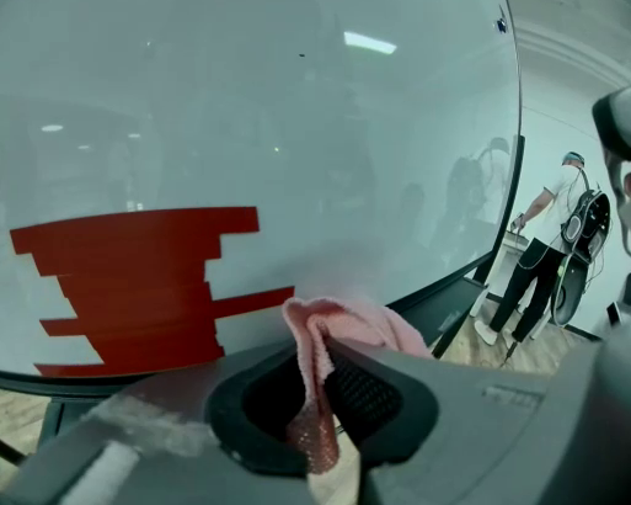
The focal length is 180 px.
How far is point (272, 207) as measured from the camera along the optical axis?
0.077 metres

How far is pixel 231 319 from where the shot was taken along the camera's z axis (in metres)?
0.098

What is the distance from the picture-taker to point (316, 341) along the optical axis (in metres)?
0.103

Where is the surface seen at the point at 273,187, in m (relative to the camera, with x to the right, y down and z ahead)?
(-0.018, -0.027, 0.074)

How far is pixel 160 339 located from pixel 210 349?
3.0 centimetres

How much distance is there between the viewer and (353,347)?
0.306ft

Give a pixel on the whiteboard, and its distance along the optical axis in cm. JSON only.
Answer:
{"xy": [281, 109], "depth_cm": 6.2}

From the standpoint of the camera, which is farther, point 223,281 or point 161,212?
point 223,281

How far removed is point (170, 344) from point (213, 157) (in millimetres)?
102

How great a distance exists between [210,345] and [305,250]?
8.1 centimetres

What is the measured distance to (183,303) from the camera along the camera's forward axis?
86 mm

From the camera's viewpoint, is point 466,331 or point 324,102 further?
point 466,331

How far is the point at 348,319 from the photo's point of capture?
0.370 ft

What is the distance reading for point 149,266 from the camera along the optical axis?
70mm

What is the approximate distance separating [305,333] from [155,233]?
95 millimetres

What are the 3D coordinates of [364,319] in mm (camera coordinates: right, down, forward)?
(31, 43, 113)

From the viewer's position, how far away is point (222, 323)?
3.80 inches

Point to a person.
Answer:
[544, 249]

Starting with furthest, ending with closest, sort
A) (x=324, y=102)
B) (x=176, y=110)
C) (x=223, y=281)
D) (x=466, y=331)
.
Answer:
(x=466, y=331) > (x=223, y=281) > (x=324, y=102) > (x=176, y=110)
